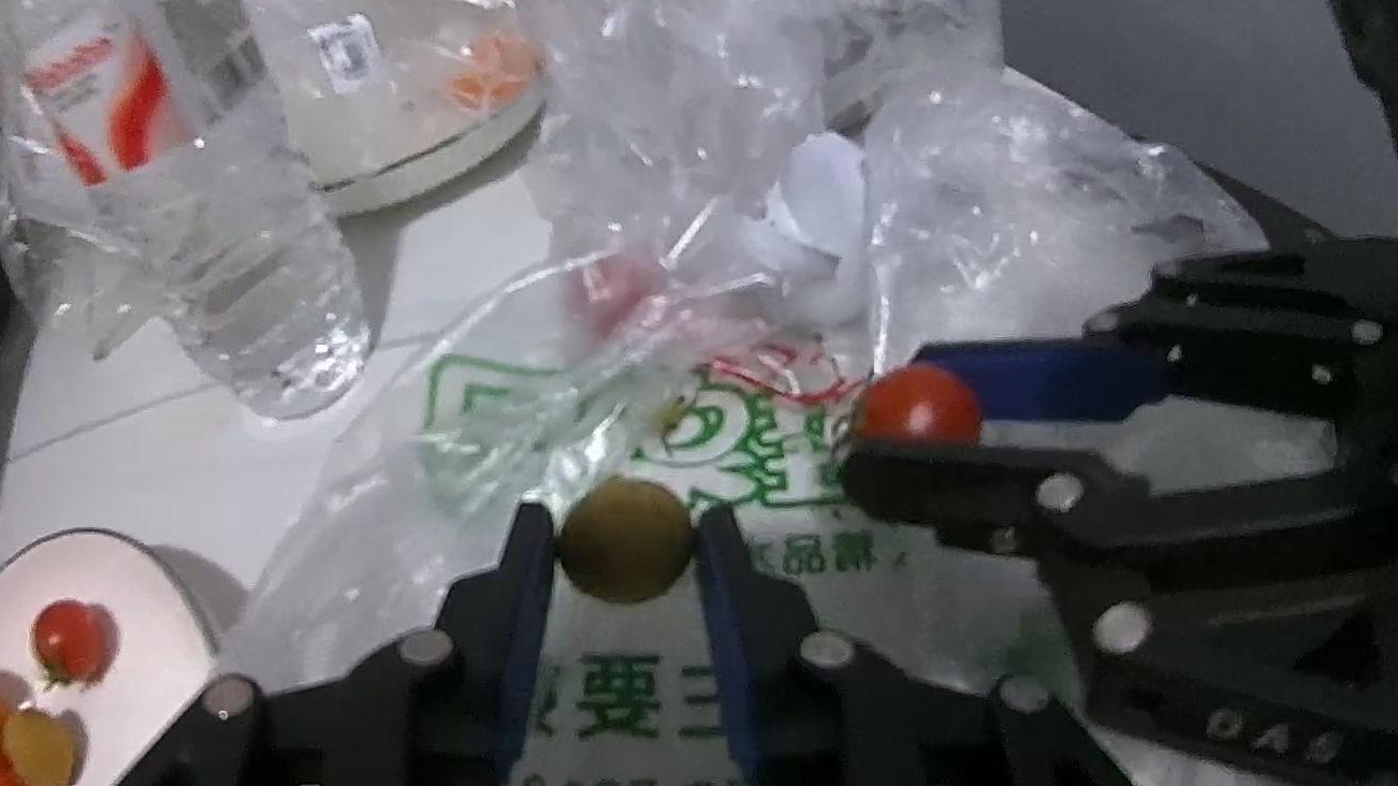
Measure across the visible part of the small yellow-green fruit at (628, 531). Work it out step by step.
Real size: about 2.5 cm
Endpoints: (611, 603), (642, 479)
Apparent size = sqrt((642 - 611)^2 + (603 - 479)^2) = 128 px
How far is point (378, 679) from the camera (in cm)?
7.1
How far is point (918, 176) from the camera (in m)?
0.168
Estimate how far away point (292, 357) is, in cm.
20.4
